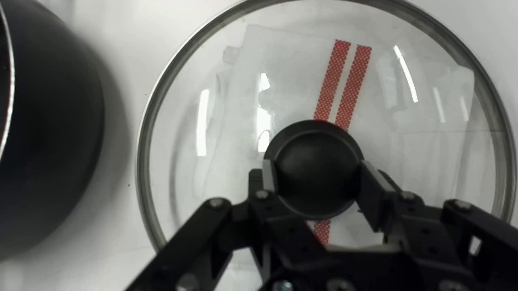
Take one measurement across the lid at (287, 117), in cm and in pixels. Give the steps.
Real size ≈ 24.3 cm
Opposite edges: (140, 129), (499, 100)
Apparent size = √((499 - 140)² + (129 - 100)²) = 360 px
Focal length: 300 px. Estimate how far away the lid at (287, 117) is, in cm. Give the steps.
Depth = focal length · real size / apparent size = 300 · 24.3 / 360 = 20.2 cm
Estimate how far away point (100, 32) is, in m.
0.29
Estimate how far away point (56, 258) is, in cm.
28.3
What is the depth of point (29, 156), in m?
0.19
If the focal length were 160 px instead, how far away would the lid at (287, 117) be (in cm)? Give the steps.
Depth = focal length · real size / apparent size = 160 · 24.3 / 360 = 10.8 cm
